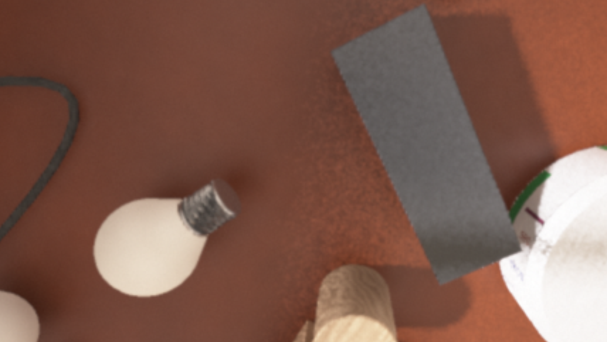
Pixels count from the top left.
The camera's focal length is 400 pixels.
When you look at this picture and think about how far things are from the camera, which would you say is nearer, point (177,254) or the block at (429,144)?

block at (429,144)

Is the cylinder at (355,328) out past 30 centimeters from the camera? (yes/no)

no

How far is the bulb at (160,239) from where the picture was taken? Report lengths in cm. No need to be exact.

15

